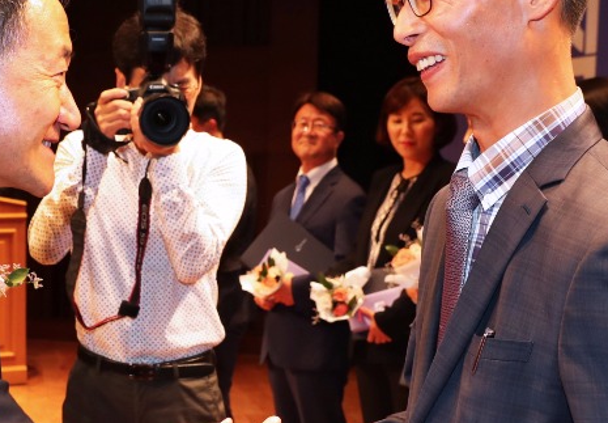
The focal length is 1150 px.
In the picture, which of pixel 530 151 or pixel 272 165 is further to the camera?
pixel 272 165

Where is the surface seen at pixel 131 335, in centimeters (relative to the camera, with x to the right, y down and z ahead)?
(-43, 31, 284)

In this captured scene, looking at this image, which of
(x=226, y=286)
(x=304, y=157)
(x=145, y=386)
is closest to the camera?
(x=145, y=386)

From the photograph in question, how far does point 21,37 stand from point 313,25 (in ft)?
25.1

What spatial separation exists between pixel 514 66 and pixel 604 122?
168 cm

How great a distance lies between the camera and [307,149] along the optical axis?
522 cm

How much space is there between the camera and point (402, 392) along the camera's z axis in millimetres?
4130

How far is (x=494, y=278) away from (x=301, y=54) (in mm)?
7817

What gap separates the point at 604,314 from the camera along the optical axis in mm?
1279

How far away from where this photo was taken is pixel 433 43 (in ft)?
5.19

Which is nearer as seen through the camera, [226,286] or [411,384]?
[411,384]

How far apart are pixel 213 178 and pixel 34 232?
1.67ft

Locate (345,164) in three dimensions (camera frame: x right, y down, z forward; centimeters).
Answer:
(29, -33, 811)

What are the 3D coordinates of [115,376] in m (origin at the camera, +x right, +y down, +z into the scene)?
(-0.48, 0.42, 2.86)

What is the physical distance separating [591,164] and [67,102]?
0.76m

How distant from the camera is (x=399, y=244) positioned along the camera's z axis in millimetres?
4411

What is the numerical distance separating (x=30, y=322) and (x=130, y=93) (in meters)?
7.02

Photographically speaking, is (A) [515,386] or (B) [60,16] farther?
(B) [60,16]

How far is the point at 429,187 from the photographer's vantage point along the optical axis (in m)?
4.42

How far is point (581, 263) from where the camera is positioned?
51.7 inches

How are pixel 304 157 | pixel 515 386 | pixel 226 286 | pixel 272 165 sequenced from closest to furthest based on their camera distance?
1. pixel 515 386
2. pixel 226 286
3. pixel 304 157
4. pixel 272 165

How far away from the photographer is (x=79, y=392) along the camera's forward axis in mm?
2906

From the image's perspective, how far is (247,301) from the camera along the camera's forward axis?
4781 mm
